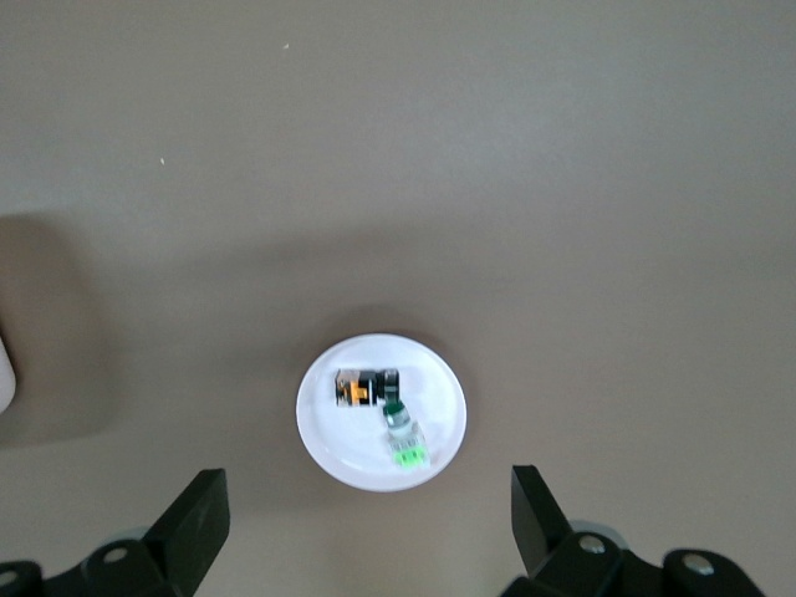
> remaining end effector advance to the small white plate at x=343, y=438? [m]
Approximately 0.364 m.
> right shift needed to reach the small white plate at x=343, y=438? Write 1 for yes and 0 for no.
0
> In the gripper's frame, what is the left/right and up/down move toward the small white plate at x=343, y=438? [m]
Left: 0.049 m / down: 0.138 m.
